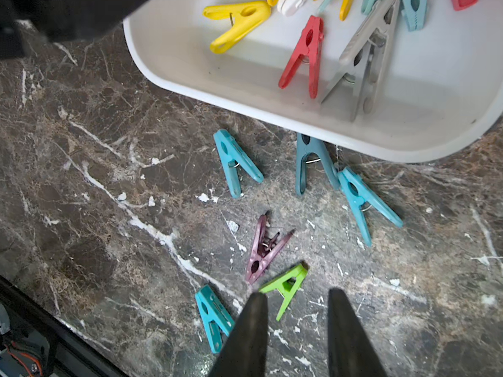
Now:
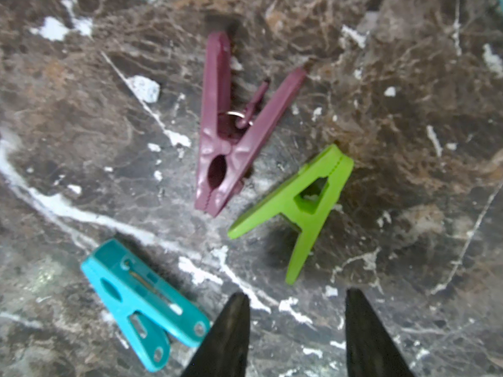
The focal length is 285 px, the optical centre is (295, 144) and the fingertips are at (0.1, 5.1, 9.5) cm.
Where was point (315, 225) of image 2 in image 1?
[290, 296]
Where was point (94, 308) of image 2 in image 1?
[191, 316]
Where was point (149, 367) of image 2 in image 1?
[213, 350]
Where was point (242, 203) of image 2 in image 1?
[263, 279]
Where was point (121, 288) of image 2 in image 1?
[209, 308]
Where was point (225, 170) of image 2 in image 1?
[258, 266]
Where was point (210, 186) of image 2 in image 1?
[251, 271]
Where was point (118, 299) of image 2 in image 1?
[206, 313]
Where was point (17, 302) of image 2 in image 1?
[156, 306]
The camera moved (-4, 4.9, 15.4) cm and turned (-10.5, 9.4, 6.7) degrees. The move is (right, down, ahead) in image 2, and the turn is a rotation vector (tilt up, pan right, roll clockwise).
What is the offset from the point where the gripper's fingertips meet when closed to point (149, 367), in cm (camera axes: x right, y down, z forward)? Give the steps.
In image 1: (213, 350)
Lens distortion: small, but non-square pixels can throw off triangulation
Depth by eye ≈ 11.9 cm
Right of the camera ≈ -6.1 cm
Down from the camera ≈ 8.7 cm
Offset = (right, down, depth) − fingertips = (-6.1, 8.7, 11.9) − (0.1, 5.1, 9.5) = (-6.2, 3.6, 2.4) cm
Would the fingertips close on that exact spot? no
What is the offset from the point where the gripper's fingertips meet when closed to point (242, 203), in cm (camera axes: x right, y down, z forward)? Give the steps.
In image 1: (263, 279)
Lens distortion: small, but non-square pixels can throw off triangulation
Depth by eye ≈ 10.7 cm
Right of the camera = (x − centre x) × depth ÷ focal length = (242 − 295) × 10.7 ÷ 285 = -2.0 cm
Down from the camera = (y − centre y) × depth ÷ focal length = (203 − 144) × 10.7 ÷ 285 = 2.2 cm
Offset = (right, down, depth) − fingertips = (-2.0, 2.2, 10.7) − (0.1, 5.1, 9.5) = (-2.1, -2.9, 1.2) cm
Would the fingertips close on that exact spot? no
